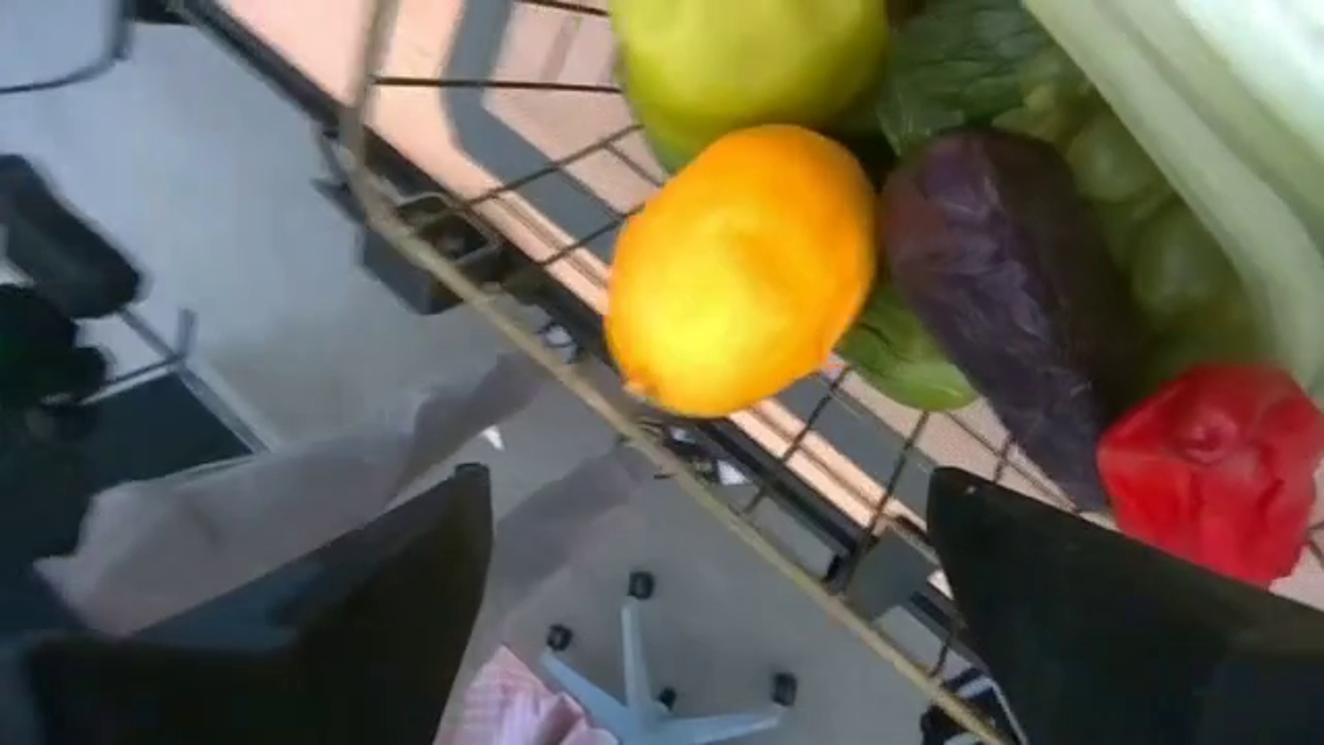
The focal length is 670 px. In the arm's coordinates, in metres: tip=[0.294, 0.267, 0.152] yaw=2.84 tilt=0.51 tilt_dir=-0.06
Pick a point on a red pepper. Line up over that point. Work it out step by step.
Red pepper: at (1215, 466)
Spot straight below the gripper: (809, 379)
Error right in the picture ≈ 0.071 m
Error up in the picture ≈ 0.003 m
Picture right, in the arm's axes = (cos(yaw), sin(yaw)) = (cos(2.84), sin(2.84)) = (-0.955, 0.297)
Picture up, in the arm's axes = (-sin(yaw), cos(yaw)) = (-0.297, -0.955)
Move = error right * picture right + error up * picture up = 0.071 * (-0.955, 0.297) + 0.003 * (-0.297, -0.955) = (-0.069, 0.018) m
Goal = tip + move = (0.294, 0.267) + (-0.069, 0.018) = (0.225, 0.285) m
Length of the move = sqrt((-0.069)^2 + 0.018^2) = 0.071 m
Lined up before the move (within 0.02 m)? 0.071 >= 0.02, so no
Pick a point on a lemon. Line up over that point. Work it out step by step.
Lemon: at (739, 270)
Spot straight below the gripper: (809, 379)
Error right in the picture ≈ -0.016 m
Error up in the picture ≈ 0.023 m
Picture right, in the arm's axes = (cos(yaw), sin(yaw)) = (cos(2.84), sin(2.84)) = (-0.955, 0.297)
Picture up, in the arm's axes = (-sin(yaw), cos(yaw)) = (-0.297, -0.955)
Move = error right * picture right + error up * picture up = -0.016 * (-0.955, 0.297) + 0.023 * (-0.297, -0.955) = (0.008, -0.027) m
Goal = tip + move = (0.294, 0.267) + (0.008, -0.027) = (0.302, 0.240) m
Length of the move = sqrt(0.008^2 + (-0.027)^2) = 0.028 m
Lined up before the move (within 0.02 m)? 0.028 >= 0.02, so no
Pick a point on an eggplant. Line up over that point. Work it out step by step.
Eggplant: at (1002, 290)
Spot straight below the gripper: (809, 379)
Error right in the picture ≈ 0.033 m
Error up in the picture ≈ 0.023 m
Picture right, in the arm's axes = (cos(yaw), sin(yaw)) = (cos(2.84), sin(2.84)) = (-0.955, 0.297)
Picture up, in the arm's axes = (-sin(yaw), cos(yaw)) = (-0.297, -0.955)
Move = error right * picture right + error up * picture up = 0.033 * (-0.955, 0.297) + 0.023 * (-0.297, -0.955) = (-0.038, -0.012) m
Goal = tip + move = (0.294, 0.267) + (-0.038, -0.012) = (0.256, 0.255) m
Length of the move = sqrt((-0.038)^2 + (-0.012)^2) = 0.040 m
Lined up before the move (within 0.02 m)? 0.040 >= 0.02, so no
